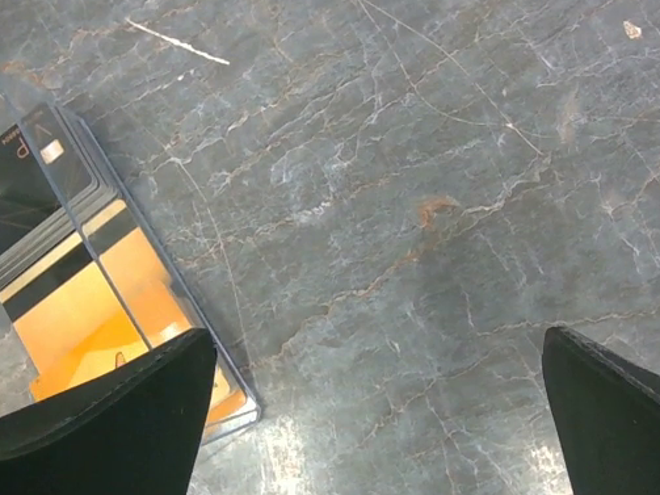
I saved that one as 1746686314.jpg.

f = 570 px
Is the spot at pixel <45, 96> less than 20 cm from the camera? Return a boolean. False
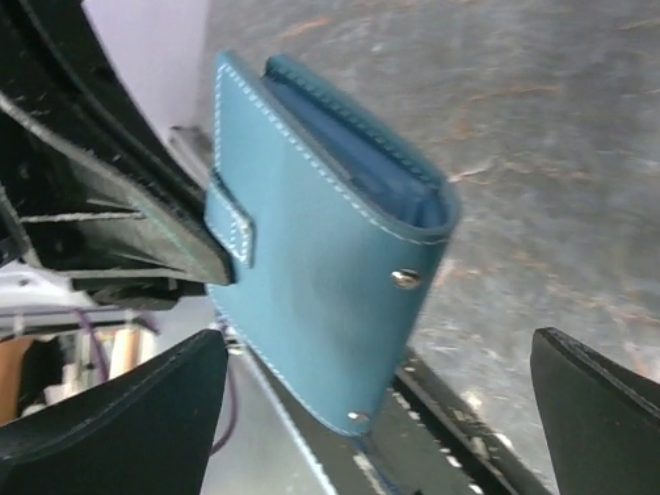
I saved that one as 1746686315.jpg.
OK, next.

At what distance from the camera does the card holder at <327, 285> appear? Approximately 16.2 cm
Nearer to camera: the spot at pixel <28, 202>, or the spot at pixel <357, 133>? The spot at pixel <357, 133>
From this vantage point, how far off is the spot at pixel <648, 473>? Approximately 7.9 cm
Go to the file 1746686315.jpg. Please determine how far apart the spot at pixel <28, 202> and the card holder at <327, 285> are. Approximately 11.8 cm
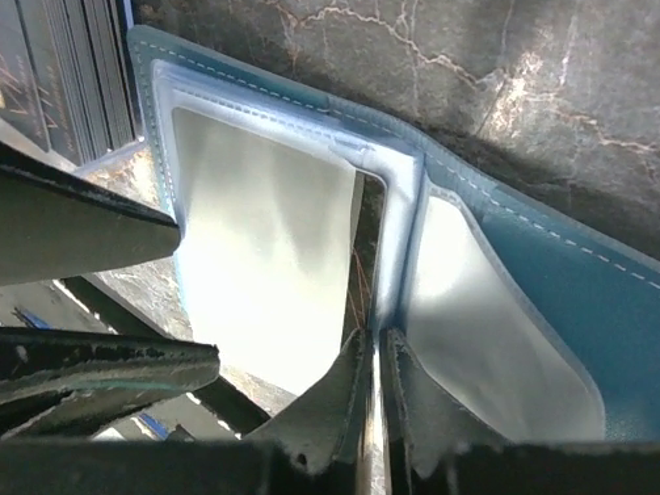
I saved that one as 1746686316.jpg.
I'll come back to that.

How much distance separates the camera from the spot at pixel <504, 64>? Approximately 9.8 cm
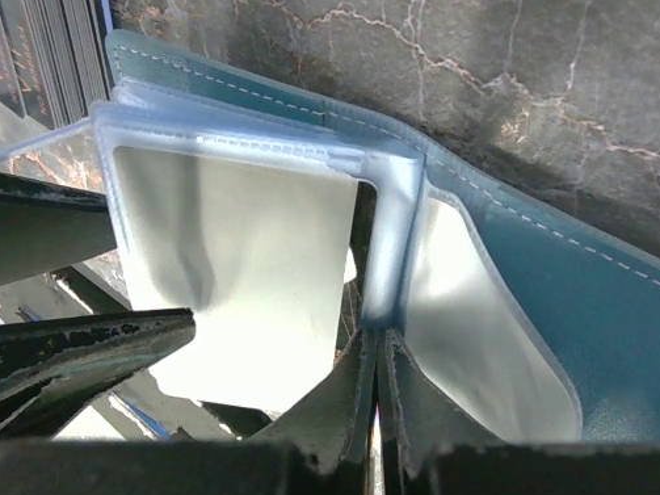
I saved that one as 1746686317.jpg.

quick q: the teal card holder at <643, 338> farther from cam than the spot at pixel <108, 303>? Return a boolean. False
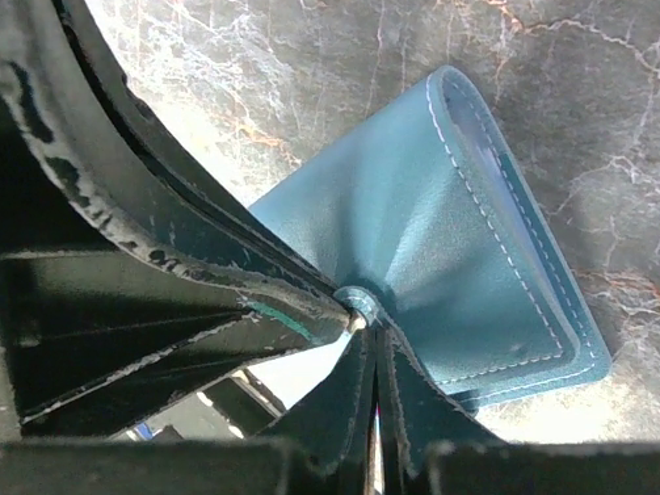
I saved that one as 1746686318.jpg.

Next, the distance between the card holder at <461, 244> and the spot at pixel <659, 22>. Approximately 5.8 cm
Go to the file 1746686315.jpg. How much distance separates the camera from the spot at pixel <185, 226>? Approximately 19.2 cm
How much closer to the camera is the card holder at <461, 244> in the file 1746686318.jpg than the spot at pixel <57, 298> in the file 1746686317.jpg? 21.1 cm
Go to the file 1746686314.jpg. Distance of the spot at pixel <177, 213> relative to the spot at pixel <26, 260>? Approximately 8.1 cm
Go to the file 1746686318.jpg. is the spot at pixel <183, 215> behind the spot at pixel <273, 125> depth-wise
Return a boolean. False
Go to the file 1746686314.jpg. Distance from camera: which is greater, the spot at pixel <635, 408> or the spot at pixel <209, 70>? The spot at pixel <209, 70>
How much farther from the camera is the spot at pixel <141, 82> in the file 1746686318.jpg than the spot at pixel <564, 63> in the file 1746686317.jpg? 11.7 cm
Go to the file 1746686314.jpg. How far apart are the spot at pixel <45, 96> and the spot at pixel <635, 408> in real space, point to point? Approximately 34.0 cm
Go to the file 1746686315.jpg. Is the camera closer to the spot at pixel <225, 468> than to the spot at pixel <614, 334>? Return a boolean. False
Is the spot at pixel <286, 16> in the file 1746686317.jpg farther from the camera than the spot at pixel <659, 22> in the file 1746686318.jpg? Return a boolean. True
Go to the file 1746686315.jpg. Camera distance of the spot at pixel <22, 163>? Approximately 20.7 cm
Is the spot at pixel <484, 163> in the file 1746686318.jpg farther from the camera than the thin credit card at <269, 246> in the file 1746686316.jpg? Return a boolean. False
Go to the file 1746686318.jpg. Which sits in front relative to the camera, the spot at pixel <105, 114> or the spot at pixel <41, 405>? The spot at pixel <105, 114>
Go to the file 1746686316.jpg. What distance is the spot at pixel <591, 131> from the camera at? Approximately 9.3 cm
